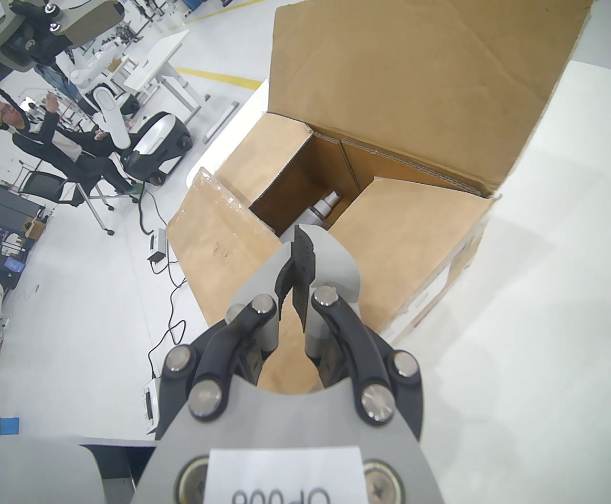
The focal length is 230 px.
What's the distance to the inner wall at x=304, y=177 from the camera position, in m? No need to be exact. Approx. 0.39 m
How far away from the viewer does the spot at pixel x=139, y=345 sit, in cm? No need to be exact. Approx. 142 cm
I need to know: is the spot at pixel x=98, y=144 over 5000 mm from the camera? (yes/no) No
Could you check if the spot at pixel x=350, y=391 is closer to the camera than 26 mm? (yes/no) No
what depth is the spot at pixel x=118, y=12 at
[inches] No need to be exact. Approx. 6 in
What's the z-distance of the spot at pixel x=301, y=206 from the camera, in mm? Approx. 407 mm
